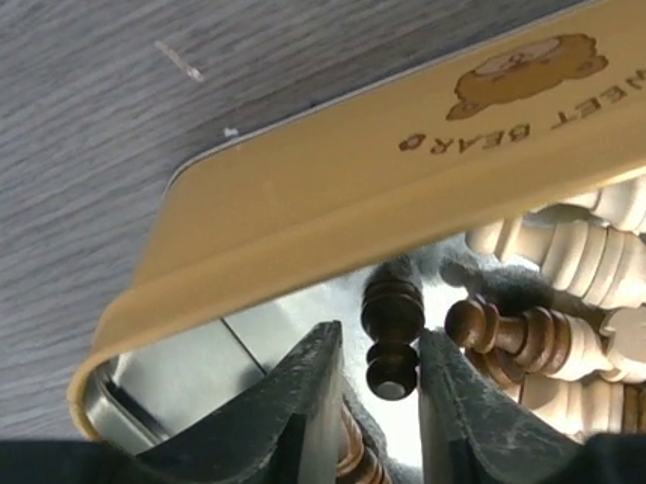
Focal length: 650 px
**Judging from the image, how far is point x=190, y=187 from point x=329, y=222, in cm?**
around 5.0 cm

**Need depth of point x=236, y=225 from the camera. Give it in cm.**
around 11.2 cm

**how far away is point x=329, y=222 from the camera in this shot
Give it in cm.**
around 9.7 cm

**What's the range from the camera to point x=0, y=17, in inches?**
around 5.3 in

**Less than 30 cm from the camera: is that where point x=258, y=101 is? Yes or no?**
yes

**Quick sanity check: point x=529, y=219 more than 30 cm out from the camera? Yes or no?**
no

